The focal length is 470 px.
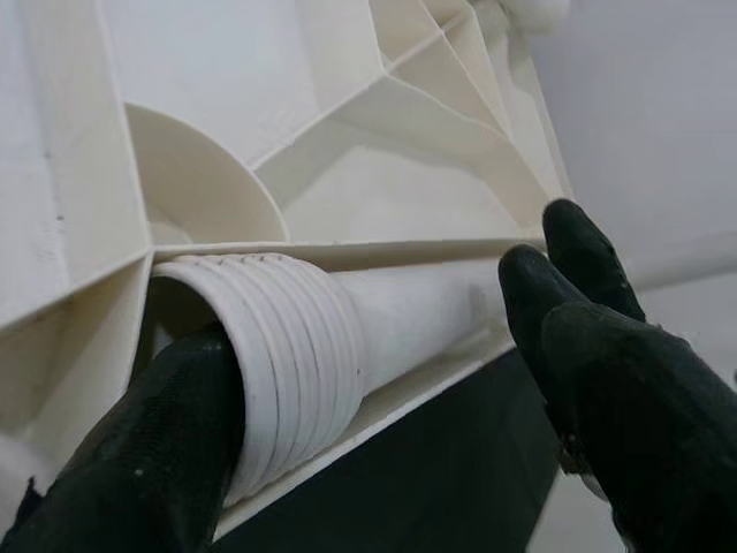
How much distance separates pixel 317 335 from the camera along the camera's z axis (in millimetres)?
79

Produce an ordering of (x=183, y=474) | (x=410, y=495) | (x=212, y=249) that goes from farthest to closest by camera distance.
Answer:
1. (x=410, y=495)
2. (x=212, y=249)
3. (x=183, y=474)

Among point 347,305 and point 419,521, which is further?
point 419,521

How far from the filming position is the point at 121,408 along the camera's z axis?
6.2cm

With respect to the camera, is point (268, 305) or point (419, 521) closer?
point (268, 305)

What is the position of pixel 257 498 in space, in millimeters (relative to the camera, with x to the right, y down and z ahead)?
(-21, 40, 85)

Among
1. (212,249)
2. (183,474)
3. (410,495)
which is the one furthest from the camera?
(410,495)

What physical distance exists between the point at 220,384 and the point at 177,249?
28mm

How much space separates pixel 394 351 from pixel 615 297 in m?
0.14

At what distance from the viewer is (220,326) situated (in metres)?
0.07

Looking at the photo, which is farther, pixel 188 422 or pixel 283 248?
pixel 283 248

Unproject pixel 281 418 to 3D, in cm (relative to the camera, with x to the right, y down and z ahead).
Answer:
(-1.4, 2.2, 7.4)

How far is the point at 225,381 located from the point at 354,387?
0.03 meters

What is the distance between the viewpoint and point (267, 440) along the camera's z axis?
0.242 ft

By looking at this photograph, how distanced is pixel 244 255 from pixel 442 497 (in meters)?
0.21

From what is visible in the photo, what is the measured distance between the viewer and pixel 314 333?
79mm

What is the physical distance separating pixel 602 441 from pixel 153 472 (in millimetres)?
64

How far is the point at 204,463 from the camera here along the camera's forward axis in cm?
6.5

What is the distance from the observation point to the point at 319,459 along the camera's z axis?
9.6cm

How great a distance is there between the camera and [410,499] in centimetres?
22.1

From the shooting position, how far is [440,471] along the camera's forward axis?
248 millimetres

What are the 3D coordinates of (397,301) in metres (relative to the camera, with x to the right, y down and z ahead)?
(0.007, 0.006, 0.115)

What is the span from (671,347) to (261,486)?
0.07 m
